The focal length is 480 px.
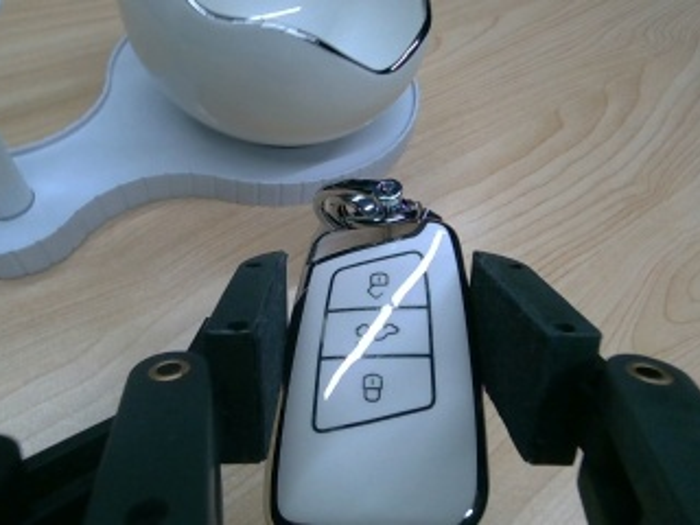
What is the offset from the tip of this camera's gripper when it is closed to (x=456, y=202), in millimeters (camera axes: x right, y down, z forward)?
(49, -39, 134)

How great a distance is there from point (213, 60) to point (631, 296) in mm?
213

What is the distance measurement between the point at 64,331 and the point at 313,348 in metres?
0.131

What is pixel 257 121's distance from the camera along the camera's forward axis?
0.184 meters

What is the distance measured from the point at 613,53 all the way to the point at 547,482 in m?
0.324

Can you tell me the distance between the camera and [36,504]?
0.191ft

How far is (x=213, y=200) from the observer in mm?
223

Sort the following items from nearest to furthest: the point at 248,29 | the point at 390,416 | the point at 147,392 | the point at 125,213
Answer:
the point at 147,392
the point at 390,416
the point at 248,29
the point at 125,213

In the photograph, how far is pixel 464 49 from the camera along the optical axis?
1.085ft

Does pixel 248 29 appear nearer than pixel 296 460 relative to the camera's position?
No

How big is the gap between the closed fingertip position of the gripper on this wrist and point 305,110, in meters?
0.096

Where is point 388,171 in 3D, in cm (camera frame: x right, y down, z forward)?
(2.0, -4.8, 25.2)

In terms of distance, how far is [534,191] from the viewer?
262 millimetres

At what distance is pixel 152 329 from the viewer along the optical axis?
0.183 m

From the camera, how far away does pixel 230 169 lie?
21.7 centimetres

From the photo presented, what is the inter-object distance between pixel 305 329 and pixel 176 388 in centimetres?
3.9

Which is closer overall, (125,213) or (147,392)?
(147,392)

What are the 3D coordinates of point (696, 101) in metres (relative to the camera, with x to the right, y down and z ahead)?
(0.242, -0.112, 0.338)

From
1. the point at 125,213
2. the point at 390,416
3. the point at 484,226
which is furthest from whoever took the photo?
the point at 484,226

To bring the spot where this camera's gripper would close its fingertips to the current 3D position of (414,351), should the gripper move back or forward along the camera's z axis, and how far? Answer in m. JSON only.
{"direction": "back", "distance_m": 0.022}

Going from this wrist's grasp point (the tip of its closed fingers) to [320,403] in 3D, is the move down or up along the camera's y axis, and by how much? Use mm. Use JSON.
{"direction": "down", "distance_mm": 18}

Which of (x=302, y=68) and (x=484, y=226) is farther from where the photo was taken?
(x=484, y=226)

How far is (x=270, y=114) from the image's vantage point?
0.590 feet

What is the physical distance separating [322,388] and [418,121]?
0.732 feet

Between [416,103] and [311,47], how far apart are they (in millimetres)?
121

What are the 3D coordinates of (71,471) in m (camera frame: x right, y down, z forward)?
(-0.037, 0.028, 0.062)

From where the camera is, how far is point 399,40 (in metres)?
0.209
